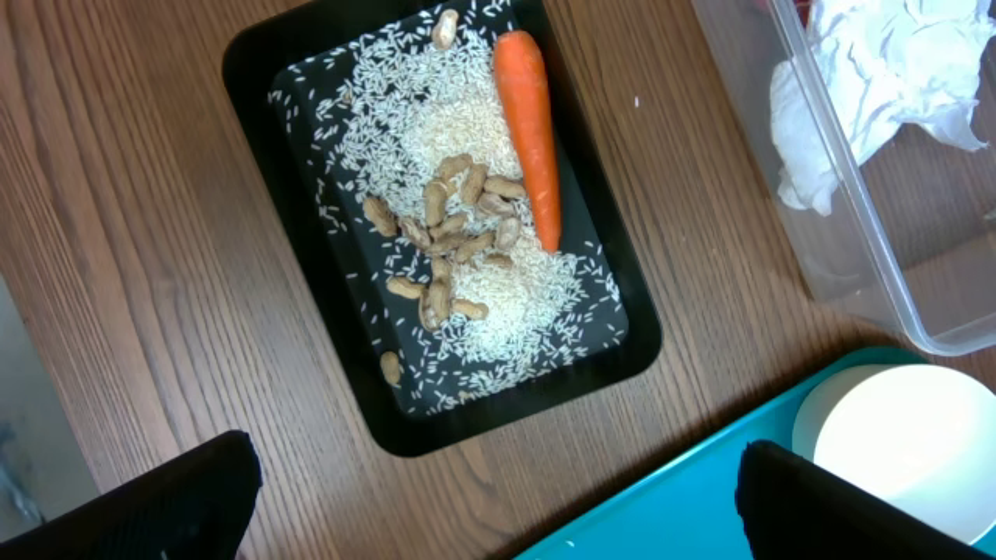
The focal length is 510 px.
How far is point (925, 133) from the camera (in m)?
0.326
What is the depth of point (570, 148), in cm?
31.9
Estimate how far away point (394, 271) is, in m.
0.333
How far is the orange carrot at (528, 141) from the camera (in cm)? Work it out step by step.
True size ≈ 2.4 cm
Endpoints: (513, 145), (553, 137)
Apparent size = √((553 − 513)² + (145 − 137)²) = 41 px
Distance = focal length × true size ÷ apparent size = 510 × 2.4 ÷ 41 = 29.9 cm
